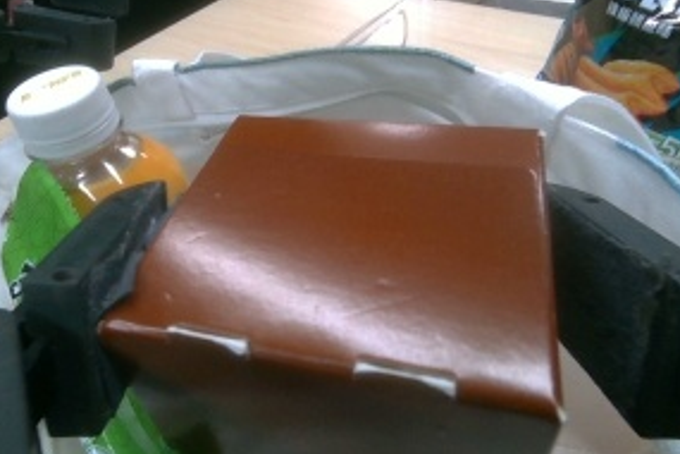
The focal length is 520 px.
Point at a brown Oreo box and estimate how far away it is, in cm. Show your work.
Pixel: (330, 328)
Opposite edges: (134, 290), (552, 290)
Apparent size = 552 − 134 = 418 px
Real size ≈ 5.6 cm
Distance from the camera = focal length × real size / apparent size = 520 × 5.6 / 418 = 7.0 cm
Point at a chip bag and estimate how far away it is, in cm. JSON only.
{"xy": [678, 41], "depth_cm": 24.6}
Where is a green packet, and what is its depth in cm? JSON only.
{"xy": [39, 194], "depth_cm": 14.4}
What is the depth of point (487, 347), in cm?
6.0
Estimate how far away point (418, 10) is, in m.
0.55
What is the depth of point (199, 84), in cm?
23.8
